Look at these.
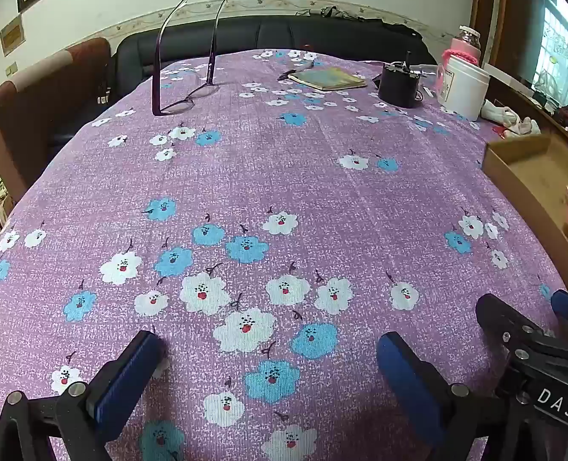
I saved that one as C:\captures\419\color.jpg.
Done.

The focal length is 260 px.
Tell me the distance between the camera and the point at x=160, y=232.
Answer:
0.147 meters
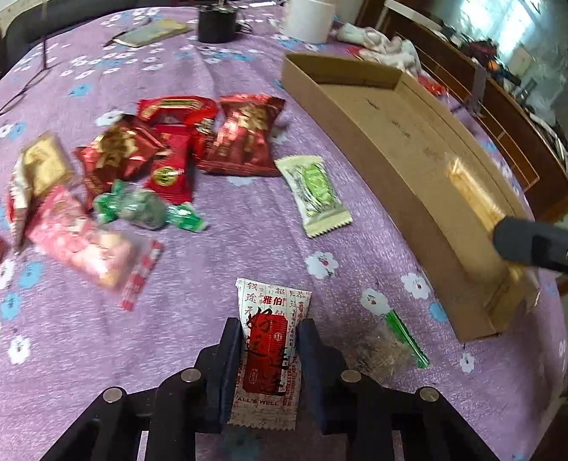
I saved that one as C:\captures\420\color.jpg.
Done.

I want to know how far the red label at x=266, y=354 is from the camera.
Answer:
0.107 meters
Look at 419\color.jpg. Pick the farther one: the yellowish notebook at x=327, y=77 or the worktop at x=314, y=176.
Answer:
the yellowish notebook
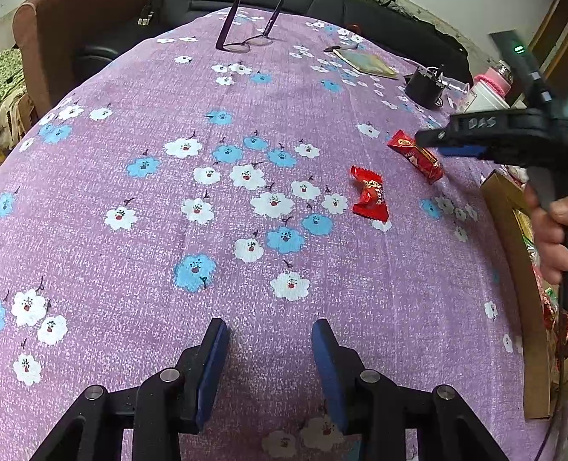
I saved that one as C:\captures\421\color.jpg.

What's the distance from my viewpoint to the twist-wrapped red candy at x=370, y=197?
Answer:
0.192 meters
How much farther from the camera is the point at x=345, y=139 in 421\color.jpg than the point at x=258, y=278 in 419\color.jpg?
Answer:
0.106 meters
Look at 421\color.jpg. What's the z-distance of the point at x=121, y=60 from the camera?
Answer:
0.227 meters
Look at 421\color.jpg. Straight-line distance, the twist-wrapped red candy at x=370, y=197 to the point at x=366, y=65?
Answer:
0.345 meters
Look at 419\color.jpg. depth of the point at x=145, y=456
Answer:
0.065 meters
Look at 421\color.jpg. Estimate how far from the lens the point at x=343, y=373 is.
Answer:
0.076 meters
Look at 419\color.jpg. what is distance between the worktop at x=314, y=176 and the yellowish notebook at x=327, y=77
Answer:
0.281 meters
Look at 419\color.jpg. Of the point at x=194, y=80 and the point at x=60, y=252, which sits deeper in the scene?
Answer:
the point at x=194, y=80
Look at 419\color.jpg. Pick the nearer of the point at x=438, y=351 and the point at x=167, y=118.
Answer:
the point at x=438, y=351
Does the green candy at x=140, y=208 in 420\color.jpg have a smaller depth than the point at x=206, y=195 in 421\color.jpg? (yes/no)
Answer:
yes
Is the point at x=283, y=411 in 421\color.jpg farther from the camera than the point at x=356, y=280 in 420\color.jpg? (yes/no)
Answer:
no
